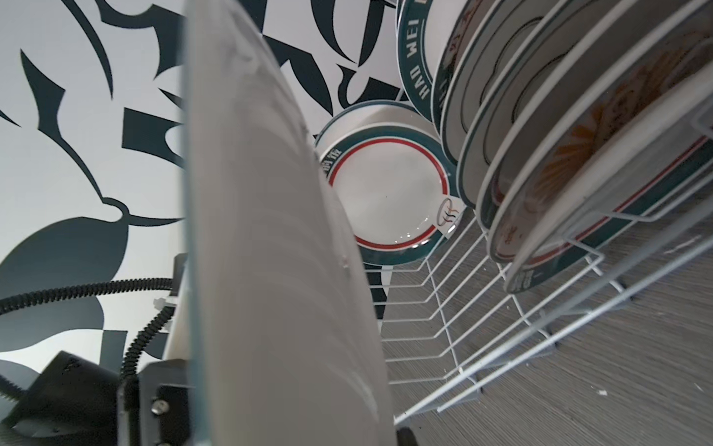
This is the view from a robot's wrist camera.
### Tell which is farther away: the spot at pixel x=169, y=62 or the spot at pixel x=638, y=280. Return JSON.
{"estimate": "spot at pixel x=169, y=62"}

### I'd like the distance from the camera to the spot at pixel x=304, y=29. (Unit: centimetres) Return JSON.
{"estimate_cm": 60.2}

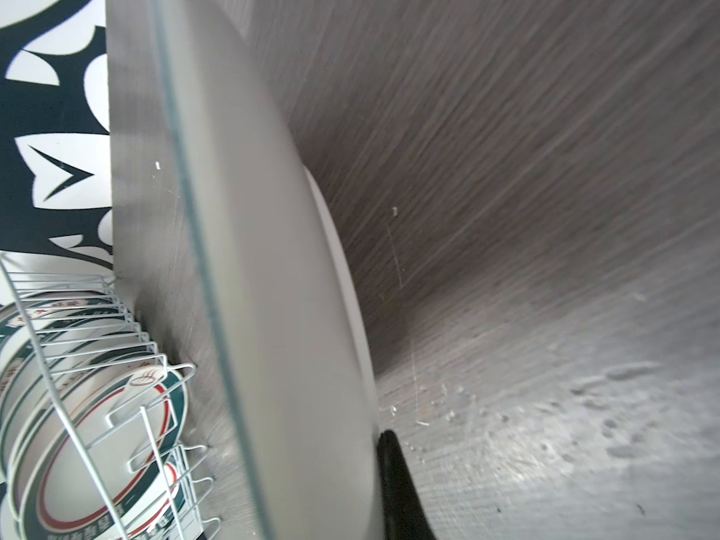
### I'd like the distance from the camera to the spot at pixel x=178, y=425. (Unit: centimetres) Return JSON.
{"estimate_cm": 41.7}

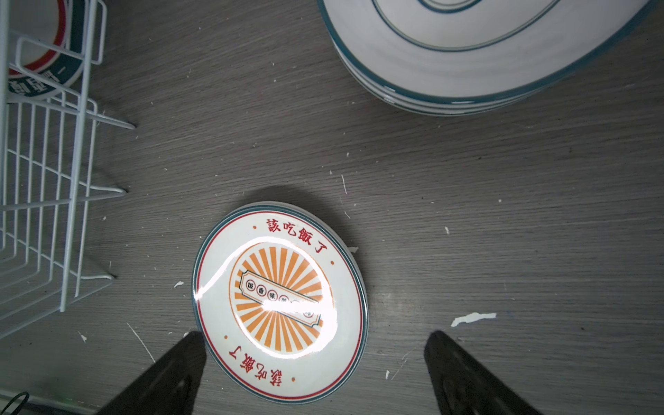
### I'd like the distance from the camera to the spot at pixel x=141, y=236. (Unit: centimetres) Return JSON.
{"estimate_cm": 28.2}

